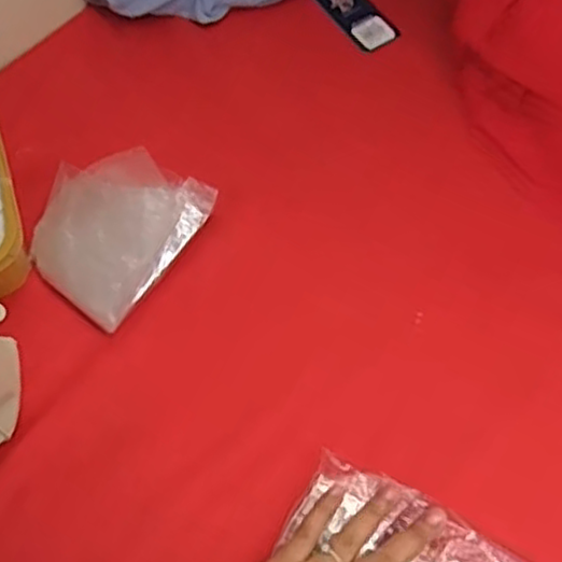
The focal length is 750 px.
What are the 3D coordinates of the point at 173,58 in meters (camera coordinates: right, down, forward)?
(-0.110, -0.229, 0.756)

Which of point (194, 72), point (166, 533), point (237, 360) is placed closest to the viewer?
point (166, 533)

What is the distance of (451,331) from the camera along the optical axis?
0.63 metres

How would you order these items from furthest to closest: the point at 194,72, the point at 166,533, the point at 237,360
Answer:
the point at 194,72
the point at 237,360
the point at 166,533

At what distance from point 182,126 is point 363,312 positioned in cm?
25.9

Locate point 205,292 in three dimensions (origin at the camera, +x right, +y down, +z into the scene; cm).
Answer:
(-6.6, 1.0, 64.5)

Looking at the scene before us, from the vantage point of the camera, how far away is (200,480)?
576 mm

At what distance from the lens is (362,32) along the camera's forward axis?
759mm

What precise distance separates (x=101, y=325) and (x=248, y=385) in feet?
0.43

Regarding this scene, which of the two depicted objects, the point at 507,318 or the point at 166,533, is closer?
the point at 166,533

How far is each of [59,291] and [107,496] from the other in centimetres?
17.2

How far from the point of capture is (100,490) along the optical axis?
1.876 ft

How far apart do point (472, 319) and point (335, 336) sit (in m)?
0.11

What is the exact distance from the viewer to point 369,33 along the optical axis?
0.76m

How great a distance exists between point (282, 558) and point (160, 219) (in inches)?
10.52

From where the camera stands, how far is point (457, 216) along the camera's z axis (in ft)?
2.16

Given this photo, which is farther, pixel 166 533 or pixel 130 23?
pixel 130 23

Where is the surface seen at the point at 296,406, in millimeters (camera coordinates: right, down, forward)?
(12, 100, 604)

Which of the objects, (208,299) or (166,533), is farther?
(208,299)

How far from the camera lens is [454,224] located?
65.7cm

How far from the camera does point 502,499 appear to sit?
0.59 meters

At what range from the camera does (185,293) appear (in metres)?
0.64

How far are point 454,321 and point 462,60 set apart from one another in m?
0.26
